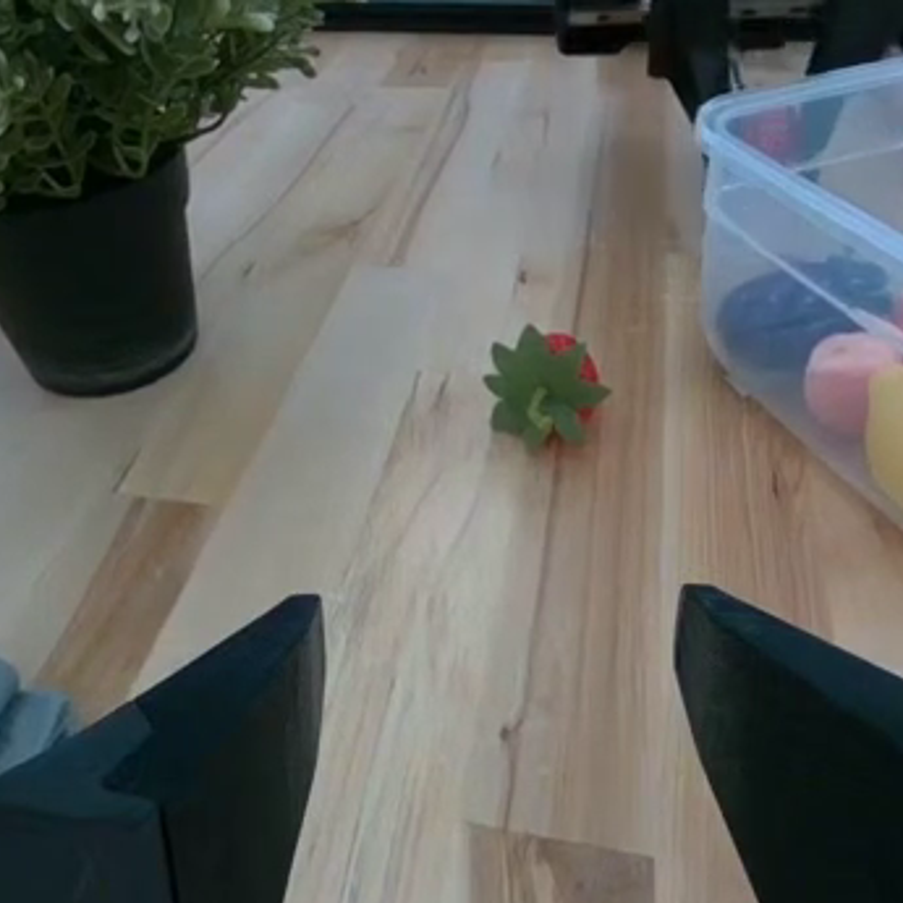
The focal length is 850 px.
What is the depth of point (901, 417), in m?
0.220
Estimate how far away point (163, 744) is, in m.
0.066
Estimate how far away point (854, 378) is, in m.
0.232
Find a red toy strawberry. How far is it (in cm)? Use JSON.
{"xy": [545, 380], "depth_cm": 26.3}
